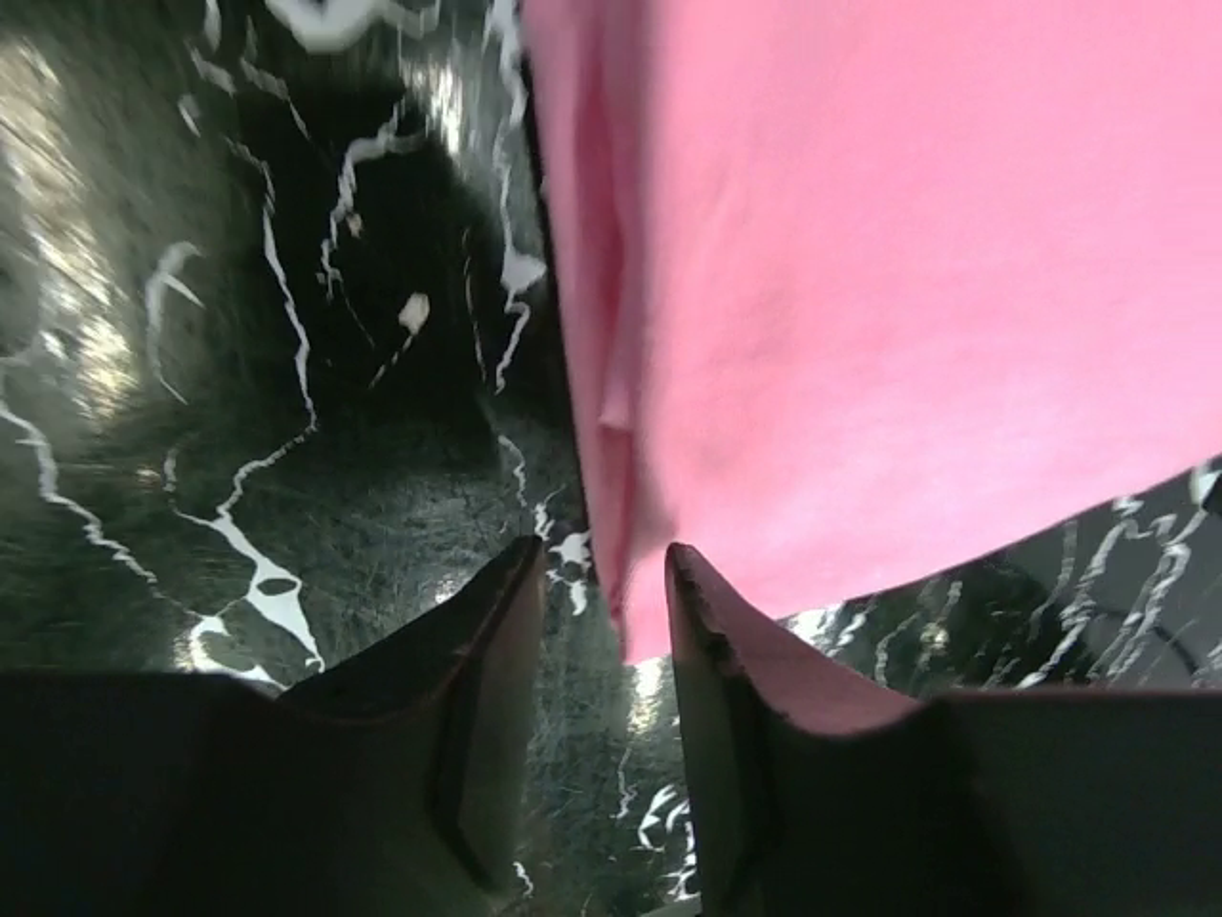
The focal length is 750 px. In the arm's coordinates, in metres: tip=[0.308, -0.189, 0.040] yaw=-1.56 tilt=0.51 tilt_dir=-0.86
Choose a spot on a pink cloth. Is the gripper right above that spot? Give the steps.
Pink cloth: at (888, 253)
Spot straight below the gripper: (559, 493)
Gap right in the image ≈ 0.070 m
Gap up in the image ≈ 0.051 m
Image right, in the arm's axes = (cos(yaw), sin(yaw)) = (cos(-1.56), sin(-1.56)) = (0.011, -1.000)
Image up, in the arm's axes = (-sin(yaw), cos(yaw)) = (1.000, 0.011)
Move = gap right × image right + gap up × image up = 0.070 × (0.011, -1.000) + 0.051 × (1.000, 0.011) = (0.052, -0.069) m
Target = tip + move = (0.308, -0.189) + (0.052, -0.069) = (0.360, -0.258) m
Distance to move = √(0.052² + (-0.069)²) = 0.086 m
Lined up (within 0.02 m)? 0.086 ≥ 0.02, so no
